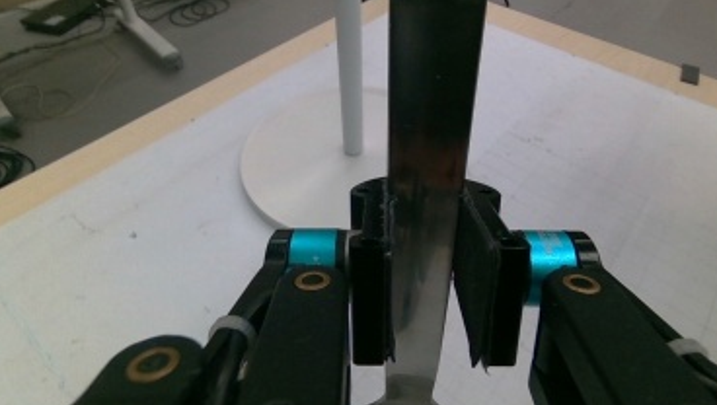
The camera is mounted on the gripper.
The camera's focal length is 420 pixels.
Distance of pixel column 20, row 154 from camera < 800 millimeters? Write 1 for yes and 0 for no.
=> 0
which is nearer, the shaft seen at column 425, row 184 or pixel column 189, row 205
=> The shaft seen at column 425, row 184.
distance pixel column 189, row 205 and the shaft seen at column 425, row 184
I need it in millimeters.
=> Around 342 millimeters.
What is the direct line distance between pixel column 20, row 154 and pixel column 143, row 269? I need it in millimeters.
=> Around 1387 millimeters.
So which is further, pixel column 655, row 261 or pixel column 209, row 53?
=> Pixel column 209, row 53.
I want to know how far pixel column 39, row 308 is from the camera. I need it in millimeters.
=> Around 320 millimeters.
Please tell me the depth of pixel column 143, row 269 as seen from the camera. I need it in millimeters.
=> Around 339 millimeters.
Find the real distance, not the image one, between pixel column 634, row 232 and pixel column 209, row 53. I need it in millimeters.
=> Around 1767 millimeters.
